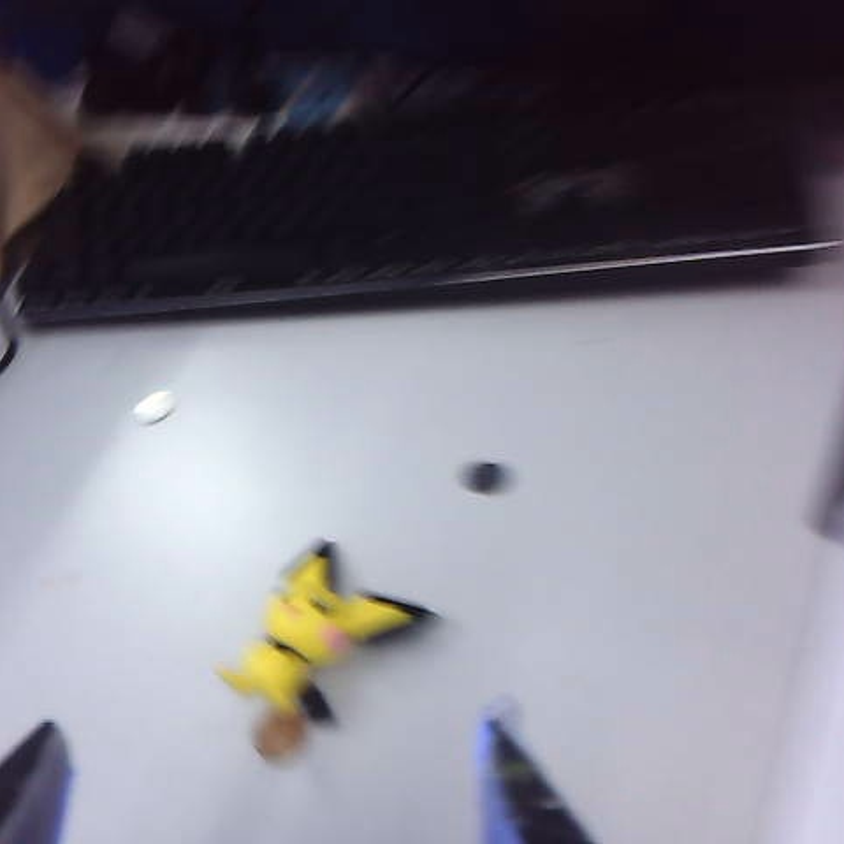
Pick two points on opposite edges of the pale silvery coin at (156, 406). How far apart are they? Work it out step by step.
Physical span ≈ 2.4 cm
Edges: (134, 418), (175, 398)
Apparent span = √((175 - 134)² + (418 - 398)²) = 46 px
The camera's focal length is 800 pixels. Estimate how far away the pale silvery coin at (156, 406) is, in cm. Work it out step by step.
Depth = focal length · physical span / apparent span = 800 · 2.4 / 46 = 41.7 cm
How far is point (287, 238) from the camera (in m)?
0.438
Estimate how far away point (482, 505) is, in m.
0.344
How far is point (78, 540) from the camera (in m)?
0.374
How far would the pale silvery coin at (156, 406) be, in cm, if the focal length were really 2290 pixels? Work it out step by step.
Depth = focal length · physical span / apparent span = 2290 · 2.4 / 46 = 119.5 cm
